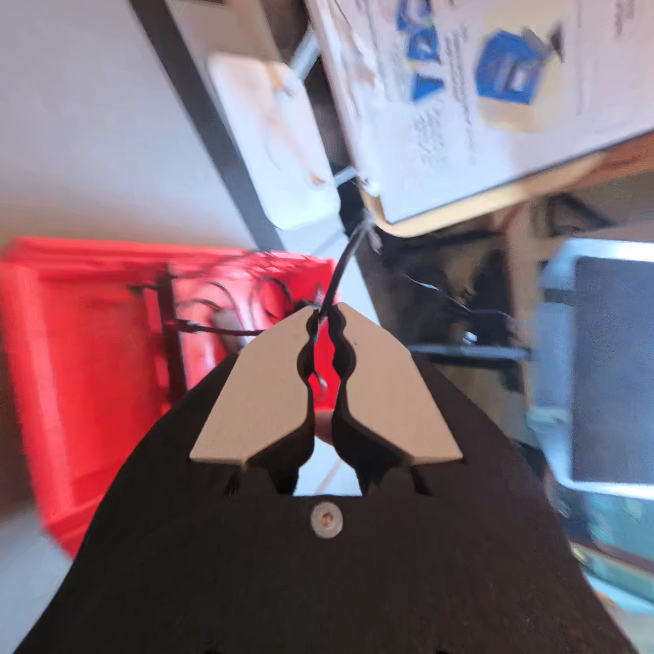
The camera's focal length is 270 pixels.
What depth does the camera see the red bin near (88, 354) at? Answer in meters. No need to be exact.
0.26 m.
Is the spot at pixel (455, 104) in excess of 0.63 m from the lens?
No.
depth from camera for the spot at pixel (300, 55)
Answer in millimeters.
342 mm.
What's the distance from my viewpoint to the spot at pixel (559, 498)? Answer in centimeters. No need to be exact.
297 cm.
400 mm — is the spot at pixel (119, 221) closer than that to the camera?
Yes.
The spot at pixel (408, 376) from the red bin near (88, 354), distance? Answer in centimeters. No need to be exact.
31 cm.
